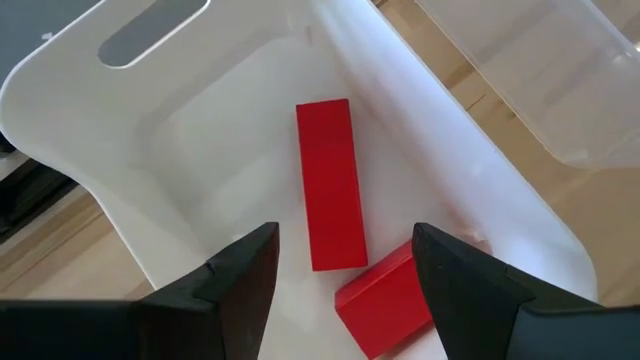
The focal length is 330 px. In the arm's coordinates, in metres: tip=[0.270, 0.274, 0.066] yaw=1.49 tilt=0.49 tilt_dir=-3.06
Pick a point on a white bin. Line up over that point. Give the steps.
White bin: at (150, 119)
Spot straight below the gripper: (352, 235)
Error right in the picture: about -0.118 m
Error up in the picture: about 0.068 m
Picture right, in the arm's axes = (cos(yaw), sin(yaw)) = (cos(1.49), sin(1.49)) = (0.081, 0.997)
Picture up, in the arm's axes = (-sin(yaw), cos(yaw)) = (-0.997, 0.081)
Move = error right * picture right + error up * picture up = -0.118 * (0.081, 0.997) + 0.068 * (-0.997, 0.081) = (-0.077, -0.112) m
Goal = tip + move = (0.270, 0.274) + (-0.077, -0.112) = (0.193, 0.162) m
Distance to move = sqrt((-0.077)^2 + (-0.112)^2) = 0.136 m
Lined up before the move (within 0.02 m)? 0.136 >= 0.02, so no
